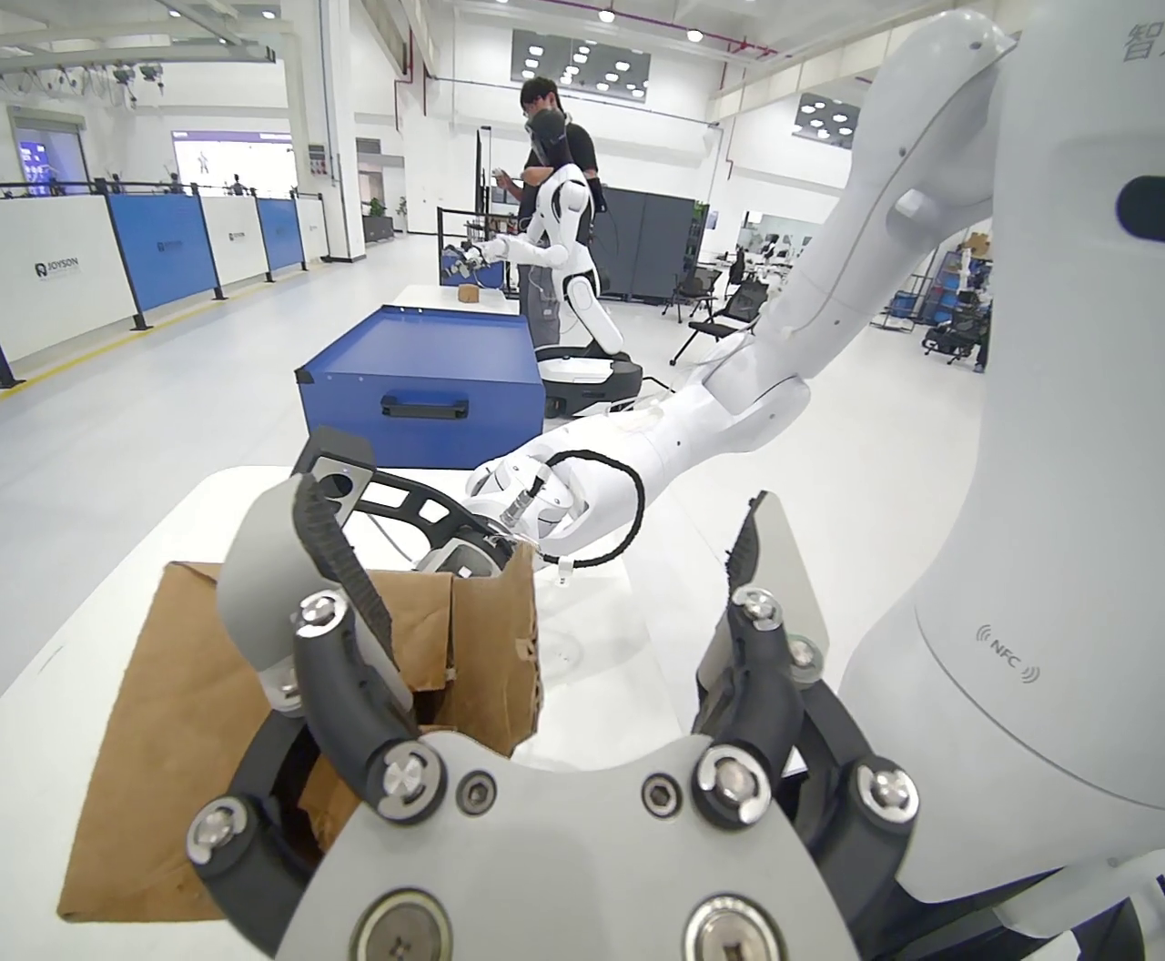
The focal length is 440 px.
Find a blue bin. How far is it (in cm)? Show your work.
Location: (442, 389)
Opposite edges: (298, 384), (543, 391)
Size in the image = sqrt((543 - 298)^2 + (391 - 384)^2) = 245 px
Actual size: about 40.2 cm
Distance = focal length * actual size / size in the image = 440 * 40.2 / 245 = 72.2 cm
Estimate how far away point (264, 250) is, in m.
4.89
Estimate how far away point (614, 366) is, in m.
2.59
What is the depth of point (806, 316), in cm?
38.6
